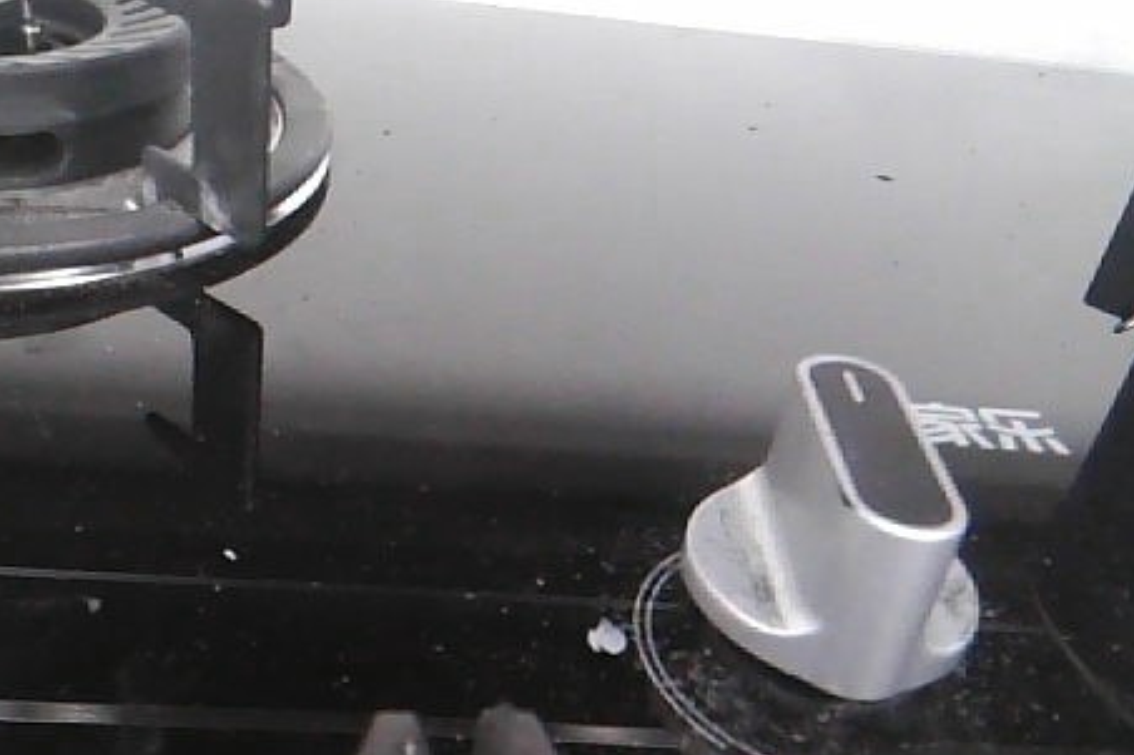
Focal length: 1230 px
- Estimate depth: the silver knob seen at [821, 563]. Reply in plain English.
- The scene depth at the silver knob seen at [821, 563] is 16.9 centimeters.
- Please work out how wide the silver knob seen at [821, 563] is. Reply in plain English.
- The true width of the silver knob seen at [821, 563] is 3.8 centimeters.
